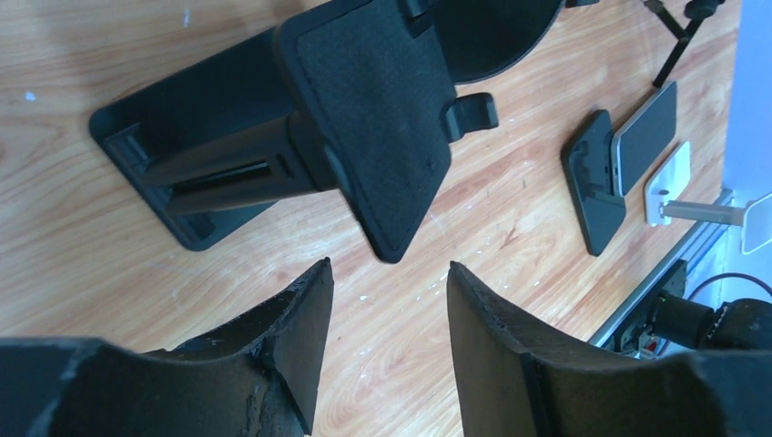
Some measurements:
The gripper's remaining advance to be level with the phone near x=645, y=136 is 25 centimeters.
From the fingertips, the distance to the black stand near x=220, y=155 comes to 7 centimeters.
